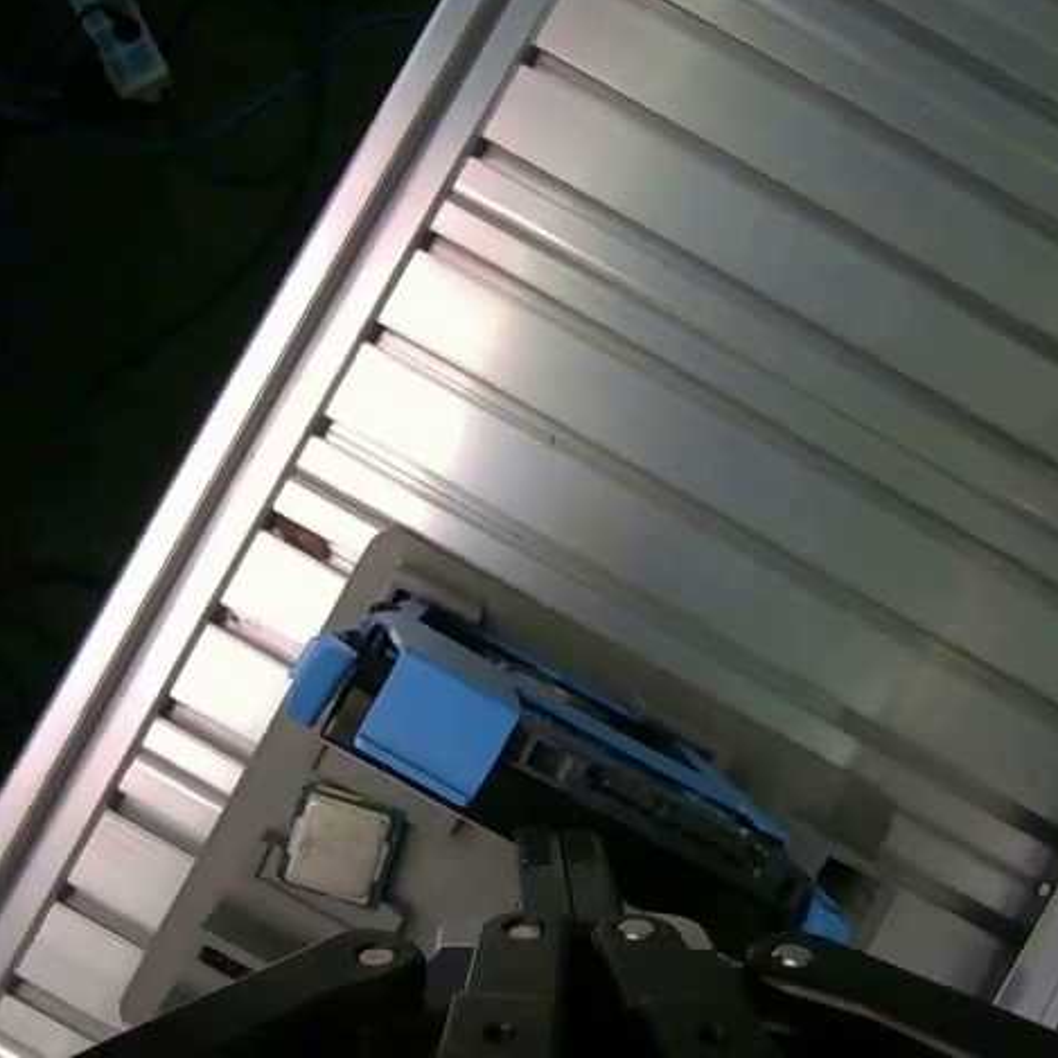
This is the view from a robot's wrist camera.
farther from viewpoint the disk vs the small square silver processor chip	The small square silver processor chip
width of the small square silver processor chip	37 mm
